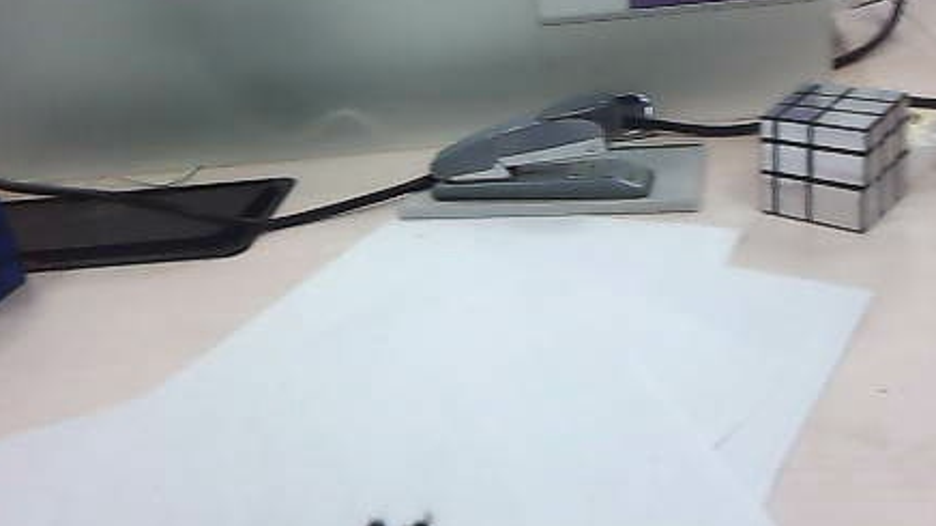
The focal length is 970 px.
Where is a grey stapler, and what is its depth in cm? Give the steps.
Position in the image: (548, 153)
Opposite edges: (541, 111), (542, 199)
Apparent size = √((542 − 541)² + (199 − 111)²) = 88 px
True size ≈ 5.3 cm
Distance = focal length × true size ÷ apparent size = 970 × 5.3 ÷ 88 = 58.4 cm
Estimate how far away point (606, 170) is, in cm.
58.2
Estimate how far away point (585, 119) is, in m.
0.56
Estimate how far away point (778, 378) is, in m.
0.40
